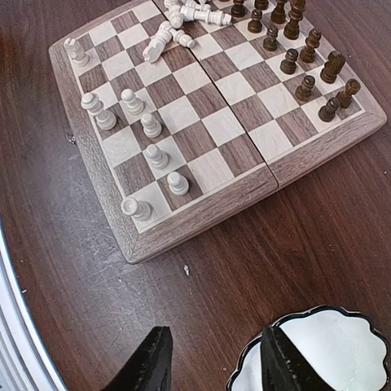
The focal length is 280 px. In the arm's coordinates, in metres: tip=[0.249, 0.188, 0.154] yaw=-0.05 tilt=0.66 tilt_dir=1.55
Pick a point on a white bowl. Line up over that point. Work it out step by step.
White bowl: pixel (330, 343)
Spot straight below the gripper: (219, 294)
Gap right in the picture ≈ 0.092 m
Gap up in the picture ≈ -0.044 m
Picture right, in the arm's axes = (cos(yaw), sin(yaw)) = (cos(-0.05), sin(-0.05)) = (0.999, -0.050)
Picture up, in the arm's axes = (-sin(yaw), cos(yaw)) = (0.050, 0.999)
Move = gap right × picture right + gap up × picture up = 0.092 × (0.999, -0.050) + (-0.044) × (0.050, 0.999) = (0.090, -0.049) m
New position = tip + move = (0.249, 0.188) + (0.090, -0.049) = (0.339, 0.139) m
Distance to move = √(0.090² + (-0.049)²) = 0.102 m
Lined up before moving (within 0.02 m)? 0.102 ≥ 0.02, so no
